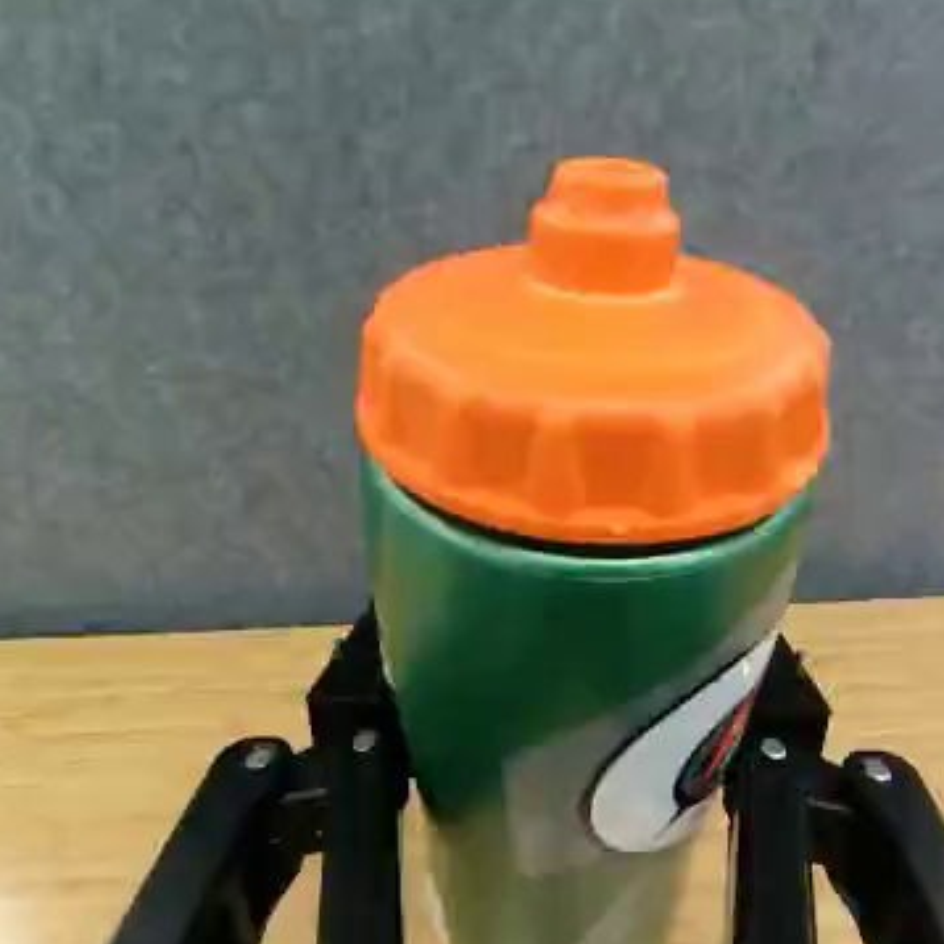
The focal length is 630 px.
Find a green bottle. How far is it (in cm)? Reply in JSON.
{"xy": [591, 425], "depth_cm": 6.4}
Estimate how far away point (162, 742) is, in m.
0.33
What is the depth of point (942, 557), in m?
0.47
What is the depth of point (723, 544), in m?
0.07
